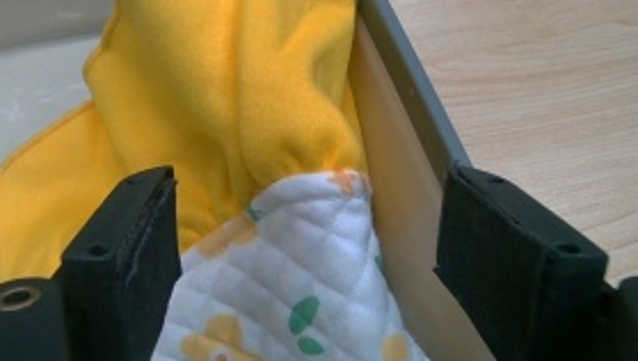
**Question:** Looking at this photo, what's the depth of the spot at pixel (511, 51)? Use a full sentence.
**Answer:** In this image, the depth of the spot at pixel (511, 51) is roughly 10.8 inches.

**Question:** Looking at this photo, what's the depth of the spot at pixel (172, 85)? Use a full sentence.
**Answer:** In this image, the depth of the spot at pixel (172, 85) is roughly 5.3 inches.

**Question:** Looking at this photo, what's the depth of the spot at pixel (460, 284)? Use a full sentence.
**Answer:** In this image, the depth of the spot at pixel (460, 284) is roughly 3.8 inches.

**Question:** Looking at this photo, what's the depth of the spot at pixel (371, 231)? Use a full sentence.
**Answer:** In this image, the depth of the spot at pixel (371, 231) is roughly 4.7 inches.

